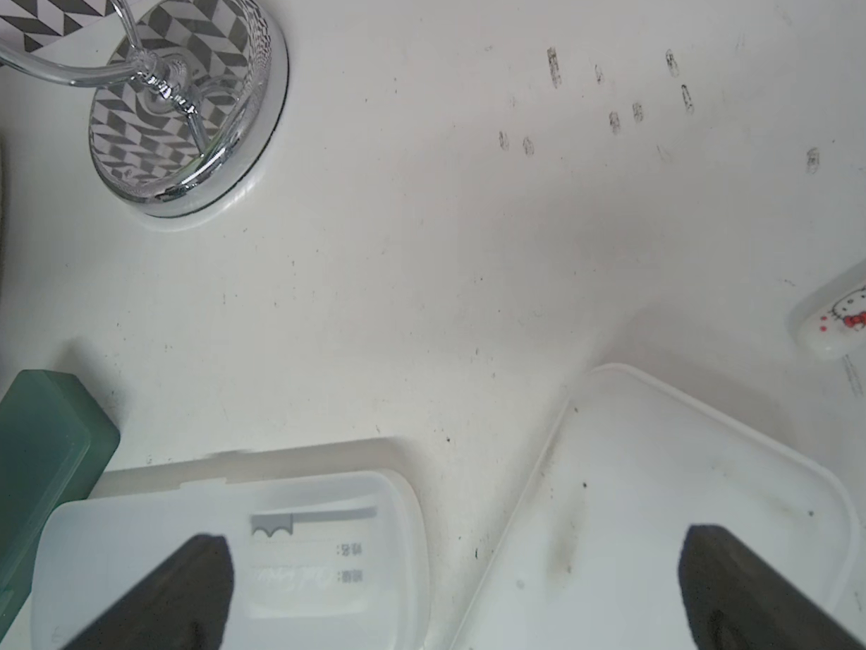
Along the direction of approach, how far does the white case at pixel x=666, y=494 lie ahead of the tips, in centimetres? 4.7 centimetres
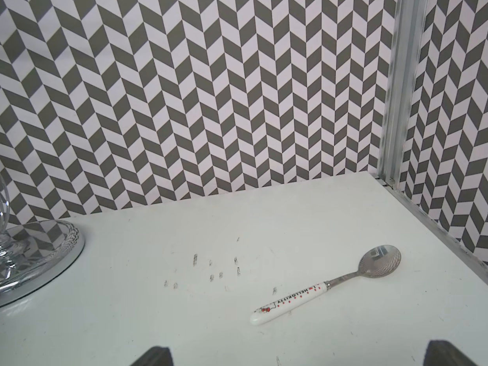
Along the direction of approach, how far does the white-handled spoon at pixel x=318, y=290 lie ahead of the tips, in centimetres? 14.7 centimetres
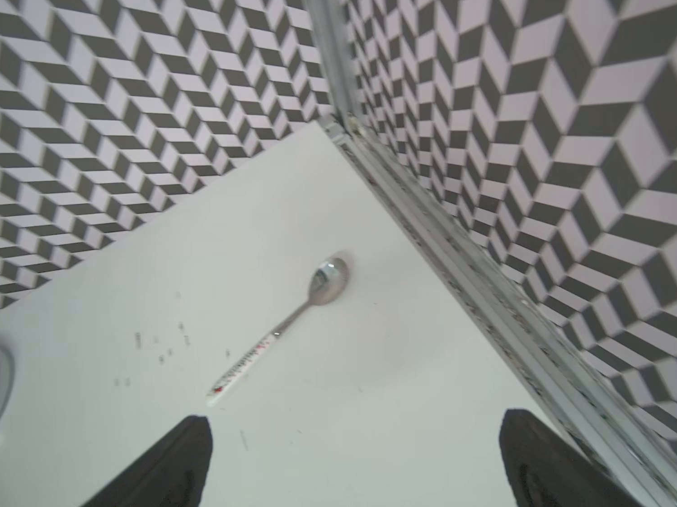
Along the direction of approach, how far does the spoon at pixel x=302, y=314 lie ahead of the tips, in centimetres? 19.0 centimetres
